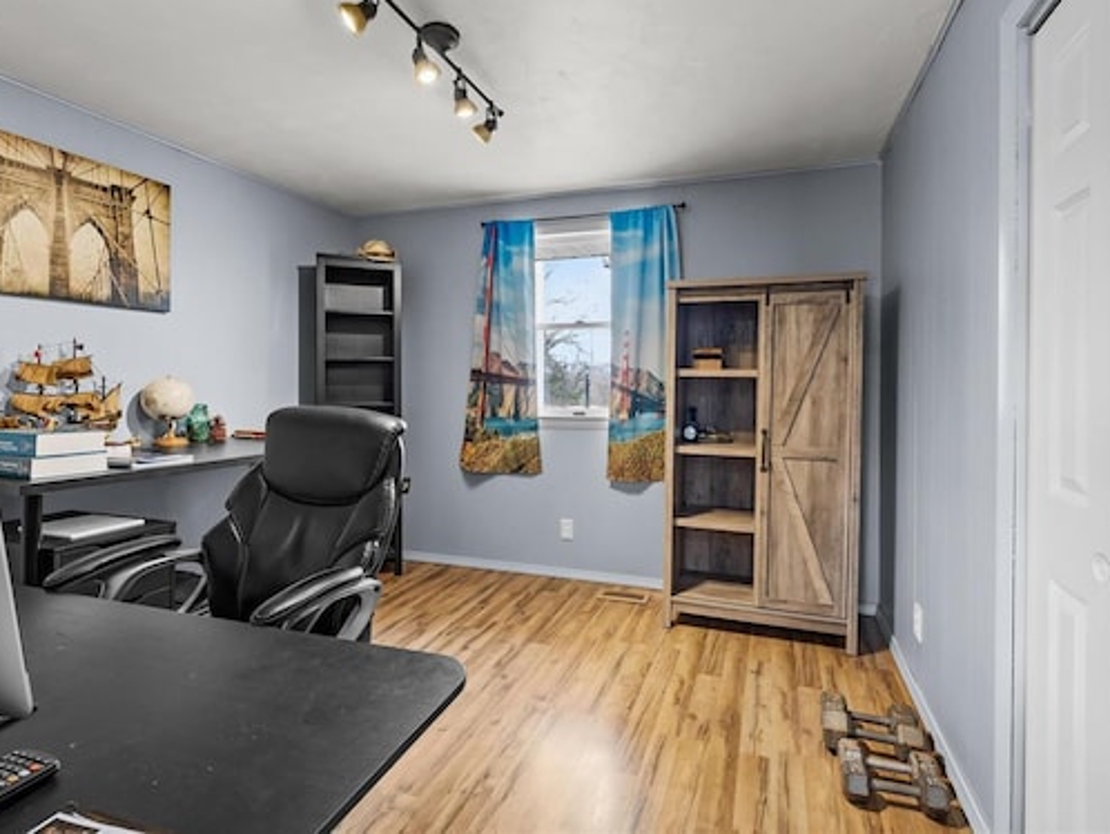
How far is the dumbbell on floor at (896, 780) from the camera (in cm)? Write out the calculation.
Edge pixels: (840, 770), (953, 791)
Physical span ≈ 35.9 cm
Span in the image = √((953 − 840)² + (791 − 770)²) = 115 px
Focal length ≈ 580 px
Distance from the camera = focal length × physical span / span in the image = 580 × 35.9 / 115 = 181.1 cm
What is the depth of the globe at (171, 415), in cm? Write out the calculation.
Edge pixels: (166, 376), (166, 451)
Physical span ≈ 37.1 cm
Span in the image = 451 − 376 = 75 px
Distance from the camera = focal length × physical span / span in the image = 580 × 37.1 / 75 = 286.9 cm
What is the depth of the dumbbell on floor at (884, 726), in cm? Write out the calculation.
Edge pixels: (821, 730), (930, 736)
Physical span ≈ 39.1 cm
Span in the image = √((930 − 821)² + (736 − 730)²) = 109 px
Distance from the camera = focal length × physical span / span in the image = 580 × 39.1 / 109 = 208.1 cm
